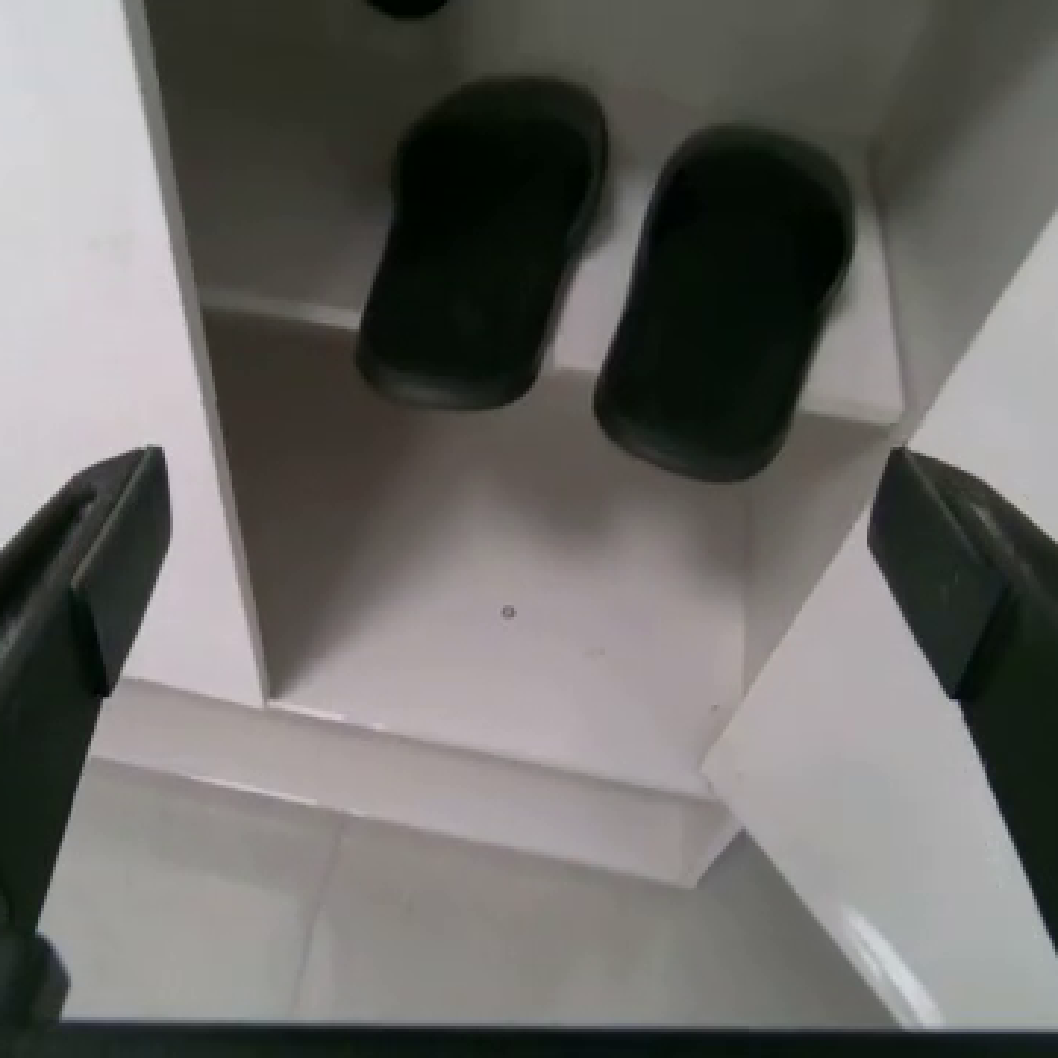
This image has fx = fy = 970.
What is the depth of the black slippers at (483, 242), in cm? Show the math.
Physical size: about 7.7 cm
Opposite edges: (392, 224), (577, 261)
Size in the image = sqrt((577 - 392)^2 + (261 - 224)^2) = 189 px
Depth = focal length * physical size / size in the image = 970 * 7.7 / 189 = 39.5 cm
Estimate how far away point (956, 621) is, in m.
0.121
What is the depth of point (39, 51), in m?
0.265
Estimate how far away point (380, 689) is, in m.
0.514
